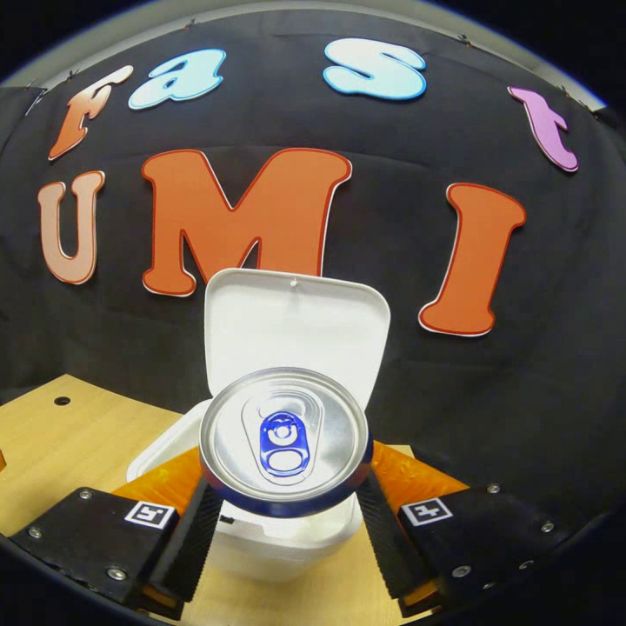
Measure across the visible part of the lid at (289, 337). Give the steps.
Actual size ≈ 18.6 cm
Edge pixels: (205, 330), (384, 345)
Apparent size = √((384 − 205)² + (345 − 330)²) = 180 px
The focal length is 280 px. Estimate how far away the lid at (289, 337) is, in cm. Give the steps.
Depth = focal length × actual size ÷ apparent size = 280 × 18.6 ÷ 180 = 28.9 cm
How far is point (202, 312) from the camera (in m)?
0.471
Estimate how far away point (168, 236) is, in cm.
41.8
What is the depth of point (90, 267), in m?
0.474
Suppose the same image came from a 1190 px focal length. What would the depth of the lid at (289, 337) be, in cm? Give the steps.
Depth = focal length × actual size ÷ apparent size = 1190 × 18.6 ÷ 180 = 123.0 cm
